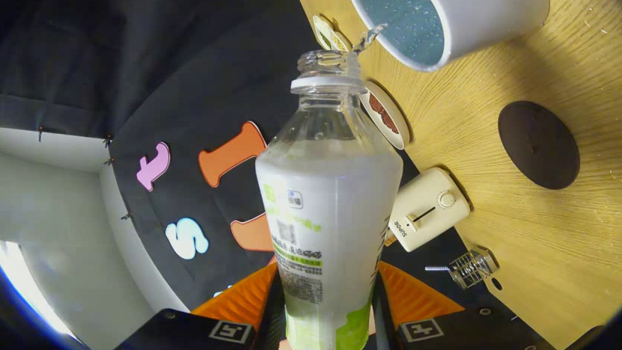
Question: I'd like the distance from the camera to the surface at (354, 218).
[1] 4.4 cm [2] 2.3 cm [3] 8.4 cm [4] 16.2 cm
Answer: [3] 8.4 cm

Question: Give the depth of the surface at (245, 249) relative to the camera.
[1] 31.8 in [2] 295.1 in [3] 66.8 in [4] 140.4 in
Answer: [1] 31.8 in

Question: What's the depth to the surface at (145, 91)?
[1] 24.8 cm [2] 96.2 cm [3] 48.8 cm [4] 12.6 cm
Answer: [2] 96.2 cm

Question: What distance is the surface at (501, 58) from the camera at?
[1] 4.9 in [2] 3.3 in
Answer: [1] 4.9 in

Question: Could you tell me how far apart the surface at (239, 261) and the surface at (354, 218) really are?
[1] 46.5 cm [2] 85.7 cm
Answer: [2] 85.7 cm

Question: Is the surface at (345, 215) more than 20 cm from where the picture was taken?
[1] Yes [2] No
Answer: [2] No

